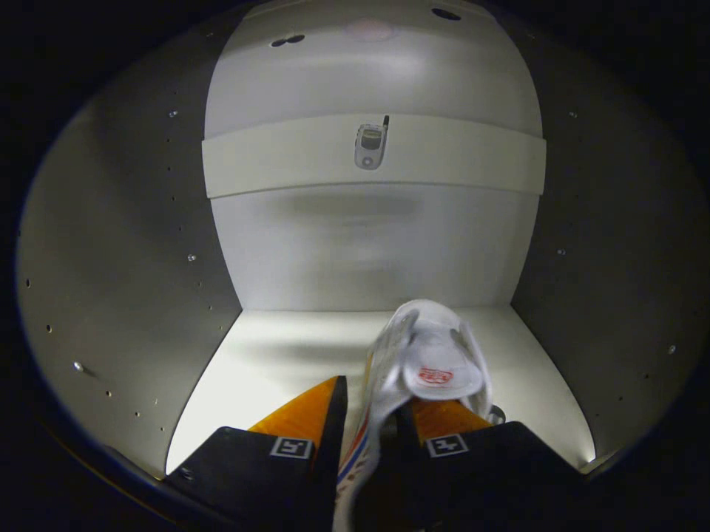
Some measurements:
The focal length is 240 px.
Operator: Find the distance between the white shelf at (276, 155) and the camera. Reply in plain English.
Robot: Close to 18.7 cm.
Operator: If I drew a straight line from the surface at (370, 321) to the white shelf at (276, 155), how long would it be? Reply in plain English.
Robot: Approximately 21.2 cm.
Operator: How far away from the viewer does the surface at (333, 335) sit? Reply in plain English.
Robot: 23.7 cm, roughly.
